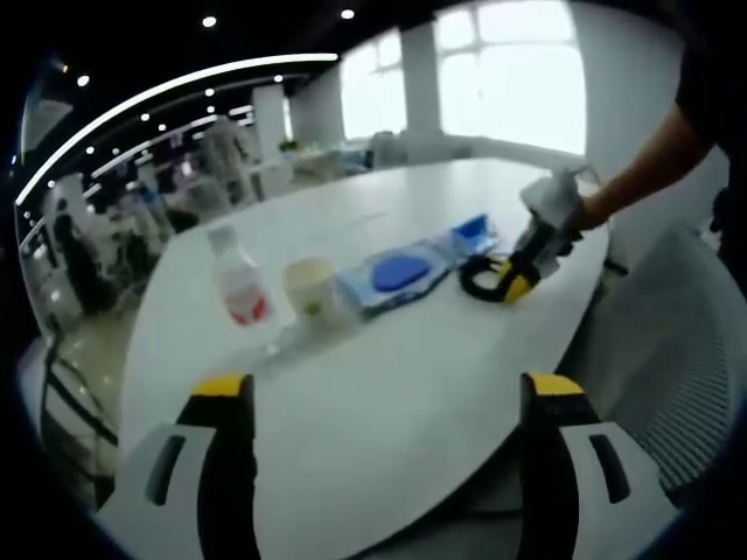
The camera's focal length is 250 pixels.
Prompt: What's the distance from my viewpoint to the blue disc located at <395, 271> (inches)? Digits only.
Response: 16.5

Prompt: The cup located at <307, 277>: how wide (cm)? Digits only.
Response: 6.1

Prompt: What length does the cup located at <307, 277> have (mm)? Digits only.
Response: 90

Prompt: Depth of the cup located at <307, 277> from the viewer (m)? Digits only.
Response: 0.308

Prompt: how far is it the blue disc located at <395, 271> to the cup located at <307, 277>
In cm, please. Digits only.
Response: 16.1

